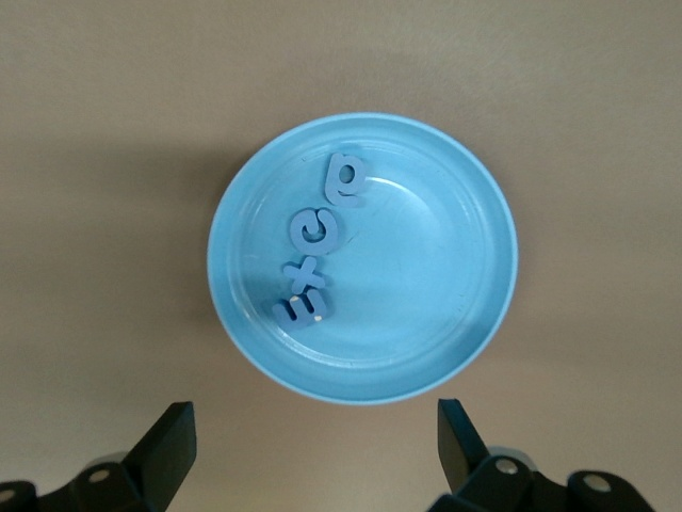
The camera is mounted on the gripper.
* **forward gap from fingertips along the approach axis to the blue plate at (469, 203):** 11 cm
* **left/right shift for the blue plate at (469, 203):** Right 9 cm
